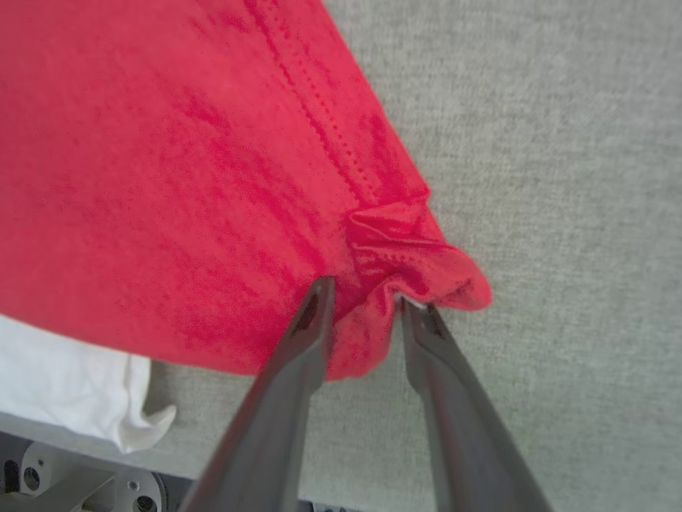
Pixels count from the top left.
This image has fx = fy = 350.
<question>distance from the spot at (88, 231) to the garment at (113, 178)? Tell me briefly.</question>
<answer>My estimate is 1.9 cm.</answer>
<question>Determine the distance from the spot at (519, 197) to the spot at (587, 381). Tell me briefly.</question>
<answer>My estimate is 5.8 cm.</answer>
<question>Looking at this photo, what's the depth of the garment at (113, 178)? Tell me briefly.</question>
<answer>It's about 9.9 cm away.</answer>
<question>For this image, determine the depth of the spot at (88, 231). Tell me briefly.</question>
<answer>It's about 10.4 cm away.</answer>
<question>How far away does the spot at (491, 212) sit from the point where this was shot? Tell me briefly.</question>
<answer>About 9.4 cm from the camera.</answer>
<question>What's the range from the camera to the spot at (364, 113)? Tell me briefly.</question>
<answer>Close to 8.9 cm.</answer>
